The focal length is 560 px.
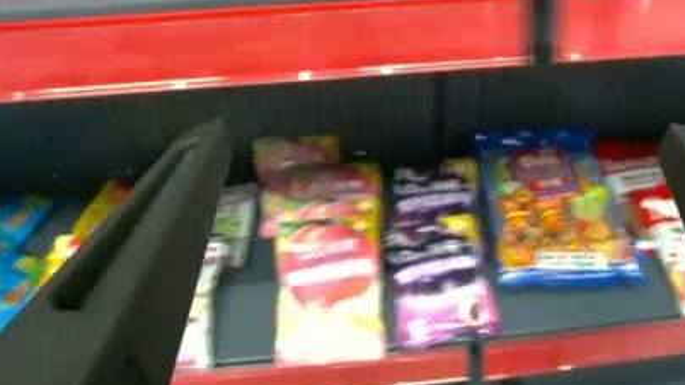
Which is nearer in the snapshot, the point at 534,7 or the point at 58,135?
the point at 534,7

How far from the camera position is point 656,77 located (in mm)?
708

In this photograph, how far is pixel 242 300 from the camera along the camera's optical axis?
0.652 metres

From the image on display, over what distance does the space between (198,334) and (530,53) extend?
462 millimetres

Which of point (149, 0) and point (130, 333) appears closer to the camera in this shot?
point (130, 333)

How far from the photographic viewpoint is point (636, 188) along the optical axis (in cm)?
67.9

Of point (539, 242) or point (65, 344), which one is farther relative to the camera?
point (539, 242)

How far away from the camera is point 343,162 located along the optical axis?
2.527ft

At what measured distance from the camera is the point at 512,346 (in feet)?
1.939

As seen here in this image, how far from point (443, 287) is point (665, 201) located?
0.294 m

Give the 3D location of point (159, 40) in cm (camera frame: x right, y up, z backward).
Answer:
(-9.5, 8.0, -30.2)

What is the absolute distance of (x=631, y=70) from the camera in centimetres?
70.1

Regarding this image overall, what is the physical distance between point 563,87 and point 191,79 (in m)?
0.554

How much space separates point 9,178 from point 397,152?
508mm

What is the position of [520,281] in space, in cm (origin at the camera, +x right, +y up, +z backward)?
(19.8, -10.0, -61.1)

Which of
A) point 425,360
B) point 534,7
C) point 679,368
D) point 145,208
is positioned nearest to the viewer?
point 145,208

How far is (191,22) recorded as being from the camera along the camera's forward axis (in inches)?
11.74

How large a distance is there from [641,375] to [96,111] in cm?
94.9

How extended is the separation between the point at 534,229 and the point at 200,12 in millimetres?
472

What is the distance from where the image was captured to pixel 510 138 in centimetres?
73.1

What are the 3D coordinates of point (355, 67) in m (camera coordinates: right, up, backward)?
(0.007, 0.068, -0.302)

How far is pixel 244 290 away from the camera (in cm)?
66.0

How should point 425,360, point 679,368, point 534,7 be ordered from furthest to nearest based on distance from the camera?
1. point 679,368
2. point 425,360
3. point 534,7
